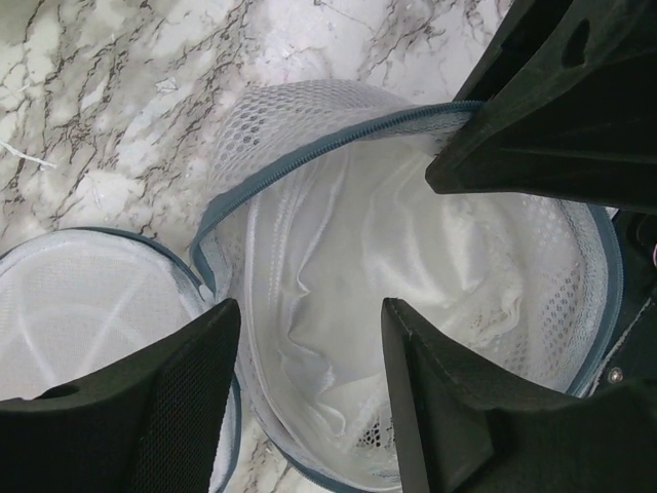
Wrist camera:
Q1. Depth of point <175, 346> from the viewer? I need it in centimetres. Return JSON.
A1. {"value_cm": 9.8}

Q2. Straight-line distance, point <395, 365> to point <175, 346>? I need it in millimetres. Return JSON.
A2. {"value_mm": 62}

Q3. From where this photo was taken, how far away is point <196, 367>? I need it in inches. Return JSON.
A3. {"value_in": 4.0}

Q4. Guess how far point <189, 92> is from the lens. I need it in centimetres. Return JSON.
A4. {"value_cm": 24.6}

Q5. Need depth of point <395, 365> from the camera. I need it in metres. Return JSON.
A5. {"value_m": 0.127}

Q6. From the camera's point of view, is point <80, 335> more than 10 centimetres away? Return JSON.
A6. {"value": true}

